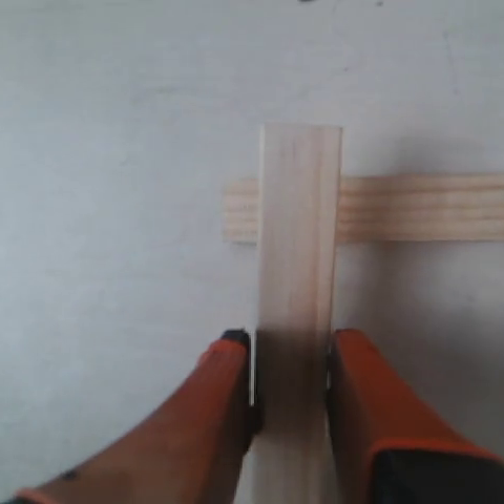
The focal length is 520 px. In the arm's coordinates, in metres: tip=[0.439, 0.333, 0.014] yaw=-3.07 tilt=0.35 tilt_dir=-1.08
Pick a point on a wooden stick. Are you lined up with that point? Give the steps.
Wooden stick: at (299, 231)
Spot straight below the gripper: (293, 367)
Gap right in the image ≈ 0.002 m
Gap up in the image ≈ 0.032 m
Image right, in the arm's axes = (cos(yaw), sin(yaw)) = (cos(-3.07), sin(-3.07)) = (-0.997, -0.072)
Image up, in the arm's axes = (-sin(yaw), cos(yaw)) = (0.072, -0.997)
Move = gap right · image right + gap up · image up = 0.002 · (-0.997, -0.072) + 0.032 · (0.072, -0.997) = (0.000, -0.032) m
Goal = tip + move = (0.439, 0.333) + (0.000, -0.032) = (0.439, 0.301) m
Length of the move = √(0.000² + (-0.032)²) = 0.032 m
Lined up (within 0.02 m)? 0.032 ≥ 0.02, so no
